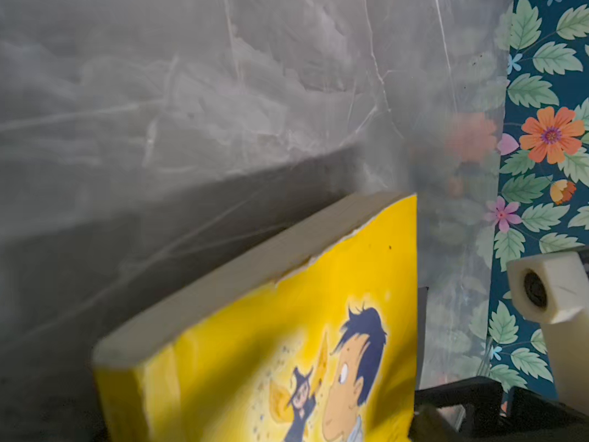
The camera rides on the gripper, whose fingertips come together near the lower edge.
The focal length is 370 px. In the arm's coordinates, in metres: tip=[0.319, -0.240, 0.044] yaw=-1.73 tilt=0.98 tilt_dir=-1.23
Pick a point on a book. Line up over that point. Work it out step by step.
Book: at (254, 381)
Going straight down, the gripper lands at: (260, 422)
Error right in the image ≈ -0.002 m
Error up in the image ≈ 0.011 m
Image right, in the arm's axes = (cos(yaw), sin(yaw)) = (cos(-1.73), sin(-1.73)) = (-0.159, -0.987)
Image up, in the arm's axes = (-sin(yaw), cos(yaw)) = (0.987, -0.159)
Move = error right × image right + error up × image up = -0.002 × (-0.159, -0.987) + 0.011 × (0.987, -0.159) = (0.011, 0.000) m
Goal = tip + move = (0.319, -0.240) + (0.011, 0.000) = (0.330, -0.240) m
Length of the move = √(0.011² + 0.000²) = 0.011 m
Already lined up (within 0.02 m)? 0.011 < 0.02, so yes
